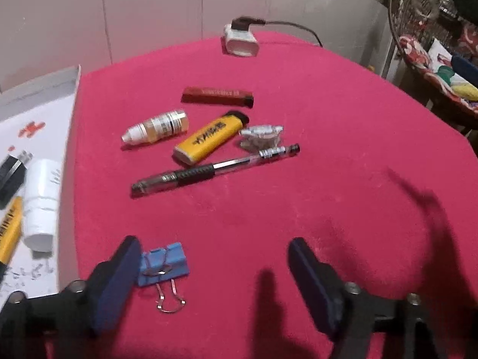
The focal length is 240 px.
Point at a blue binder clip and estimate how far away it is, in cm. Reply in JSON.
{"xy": [160, 264], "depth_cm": 12.2}
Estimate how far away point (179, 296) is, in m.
0.123
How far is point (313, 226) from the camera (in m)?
0.156
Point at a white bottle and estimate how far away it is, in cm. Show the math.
Pixel: (171, 123)
Edges: (122, 140), (187, 118)
Size in the image = √((187 − 122)² + (140 − 118)²) = 69 px
Physical size ≈ 6.1 cm
Distance = focal length × physical size ÷ size in the image = 240 × 6.1 ÷ 69 = 21.2 cm
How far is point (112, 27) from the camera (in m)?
0.290
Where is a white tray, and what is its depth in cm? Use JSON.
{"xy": [26, 106], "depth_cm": 23.9}
